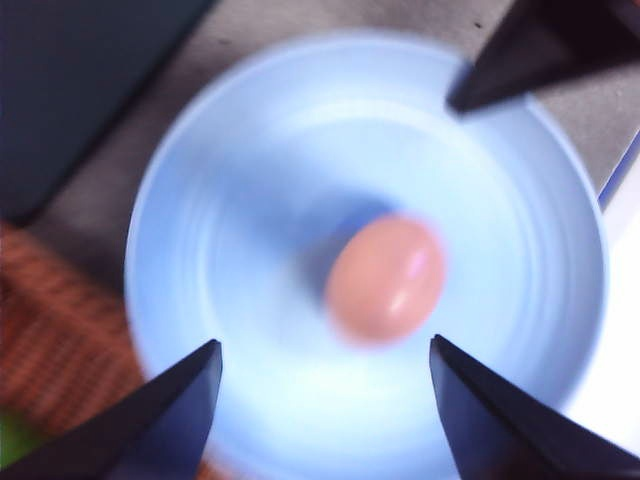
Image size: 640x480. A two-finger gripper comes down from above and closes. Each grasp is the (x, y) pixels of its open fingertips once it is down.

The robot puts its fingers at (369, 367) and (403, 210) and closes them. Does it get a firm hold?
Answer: Yes

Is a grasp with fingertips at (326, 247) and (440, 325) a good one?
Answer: Yes

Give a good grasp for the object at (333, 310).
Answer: [[329, 237], [438, 334]]

